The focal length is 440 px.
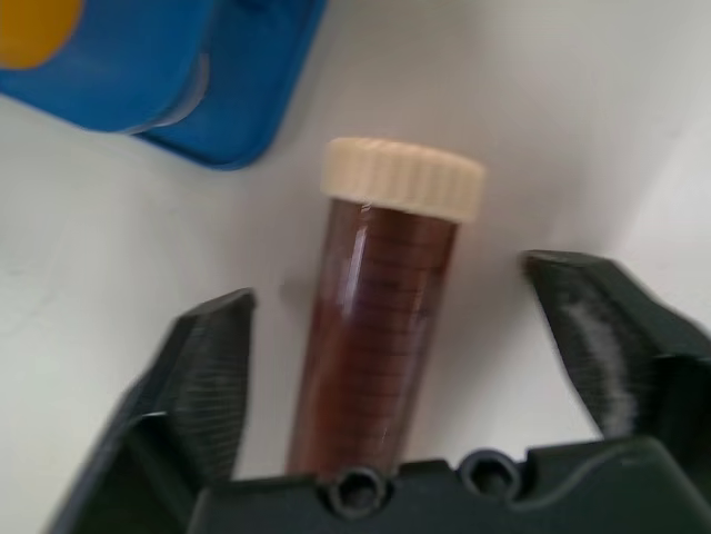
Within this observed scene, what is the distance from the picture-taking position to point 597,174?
0.097m

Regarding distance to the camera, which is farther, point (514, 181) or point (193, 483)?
point (514, 181)

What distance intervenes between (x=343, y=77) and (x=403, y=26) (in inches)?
0.67

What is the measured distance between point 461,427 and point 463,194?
0.055 m

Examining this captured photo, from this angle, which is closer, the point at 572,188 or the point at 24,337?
the point at 572,188

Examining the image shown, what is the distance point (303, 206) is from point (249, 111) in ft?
0.082

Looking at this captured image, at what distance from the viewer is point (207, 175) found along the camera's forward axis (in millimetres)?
108

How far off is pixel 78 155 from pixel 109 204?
0.049 ft

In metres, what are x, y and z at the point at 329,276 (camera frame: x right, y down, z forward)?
(-0.004, 0.002, 0.091)

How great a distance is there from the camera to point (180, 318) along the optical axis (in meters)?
0.080

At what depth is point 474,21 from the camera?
0.095 meters

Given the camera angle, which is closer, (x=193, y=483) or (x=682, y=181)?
(x=193, y=483)

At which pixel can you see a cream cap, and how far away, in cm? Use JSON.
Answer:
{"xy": [403, 179], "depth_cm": 8.0}

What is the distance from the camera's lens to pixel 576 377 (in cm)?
8.1

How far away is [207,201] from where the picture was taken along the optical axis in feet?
0.358

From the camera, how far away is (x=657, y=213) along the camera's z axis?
0.097 metres

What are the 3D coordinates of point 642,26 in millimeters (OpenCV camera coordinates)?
(63, -51, 93)

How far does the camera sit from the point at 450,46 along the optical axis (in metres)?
0.096
